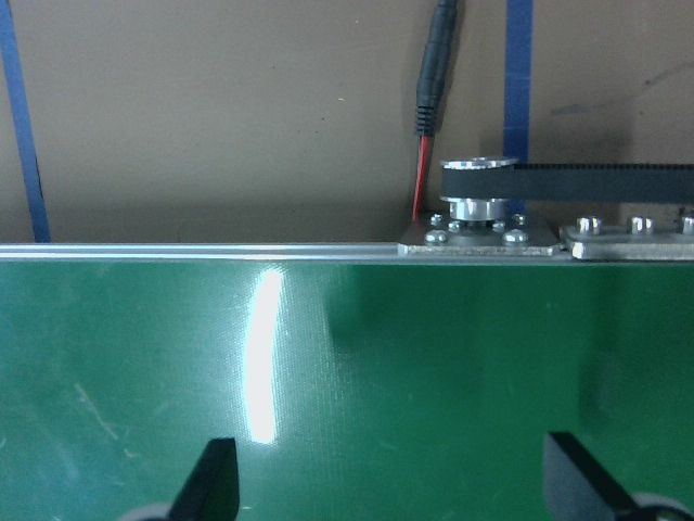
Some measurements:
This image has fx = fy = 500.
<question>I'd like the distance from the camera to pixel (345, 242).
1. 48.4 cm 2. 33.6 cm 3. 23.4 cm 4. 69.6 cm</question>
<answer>3.</answer>
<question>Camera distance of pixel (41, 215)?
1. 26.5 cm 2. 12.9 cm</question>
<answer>1.</answer>
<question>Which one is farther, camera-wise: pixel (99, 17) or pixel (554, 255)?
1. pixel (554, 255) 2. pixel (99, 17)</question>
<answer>2.</answer>
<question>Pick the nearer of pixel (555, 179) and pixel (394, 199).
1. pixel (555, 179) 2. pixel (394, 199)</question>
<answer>1.</answer>
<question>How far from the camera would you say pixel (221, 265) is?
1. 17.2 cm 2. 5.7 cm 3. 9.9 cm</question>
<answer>1.</answer>
